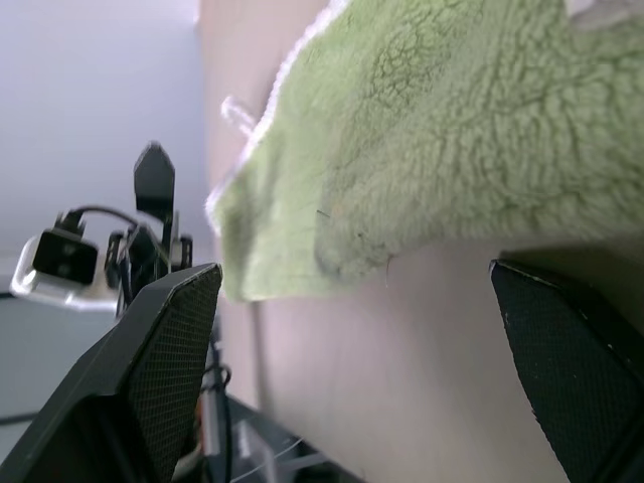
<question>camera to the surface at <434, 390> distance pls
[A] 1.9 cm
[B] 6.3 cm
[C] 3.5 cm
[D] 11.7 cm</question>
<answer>D</answer>
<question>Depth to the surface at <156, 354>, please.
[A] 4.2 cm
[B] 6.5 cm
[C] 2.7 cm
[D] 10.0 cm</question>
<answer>B</answer>
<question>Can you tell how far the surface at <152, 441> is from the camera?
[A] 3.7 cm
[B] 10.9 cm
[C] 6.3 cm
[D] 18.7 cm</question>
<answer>C</answer>
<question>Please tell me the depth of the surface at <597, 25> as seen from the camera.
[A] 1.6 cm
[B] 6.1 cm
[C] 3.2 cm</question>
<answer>B</answer>
